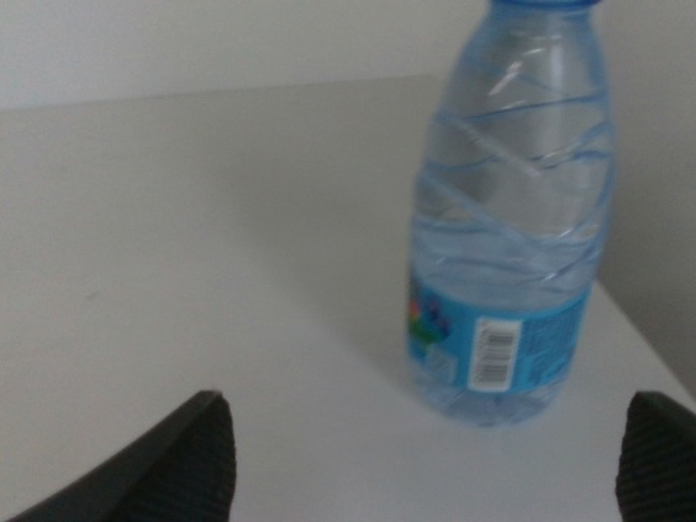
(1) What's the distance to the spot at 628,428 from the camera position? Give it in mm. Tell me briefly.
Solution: Measured from the camera, the spot at 628,428 is 111 millimeters away.
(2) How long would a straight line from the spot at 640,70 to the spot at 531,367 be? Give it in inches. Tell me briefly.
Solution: The distance from the spot at 640,70 to the spot at 531,367 is 14.5 inches.
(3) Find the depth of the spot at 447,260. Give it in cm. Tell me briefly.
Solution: Relative to the camera, the spot at 447,260 sits at a depth of 21.1 centimeters.
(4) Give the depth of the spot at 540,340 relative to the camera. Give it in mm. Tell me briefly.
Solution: The camera is separated from the spot at 540,340 by 216 millimeters.
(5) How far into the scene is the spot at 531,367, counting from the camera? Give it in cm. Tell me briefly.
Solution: The spot at 531,367 has a depth from the camera of 22.3 centimeters.
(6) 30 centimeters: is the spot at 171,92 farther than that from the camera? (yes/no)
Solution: yes
